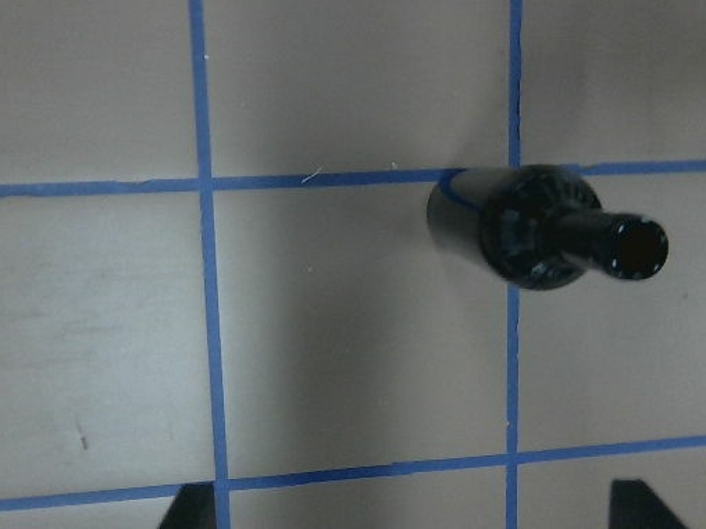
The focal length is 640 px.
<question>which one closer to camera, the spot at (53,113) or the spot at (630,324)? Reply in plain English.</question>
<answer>Between the spot at (53,113) and the spot at (630,324), the lens is nearest to the spot at (53,113).</answer>
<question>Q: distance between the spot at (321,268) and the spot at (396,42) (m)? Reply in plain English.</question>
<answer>The vector from the spot at (321,268) to the spot at (396,42) has a length of 0.182 m.</answer>
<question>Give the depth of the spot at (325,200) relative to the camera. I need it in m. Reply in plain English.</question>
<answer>The spot at (325,200) appears at a camera distance of 0.497 m.</answer>
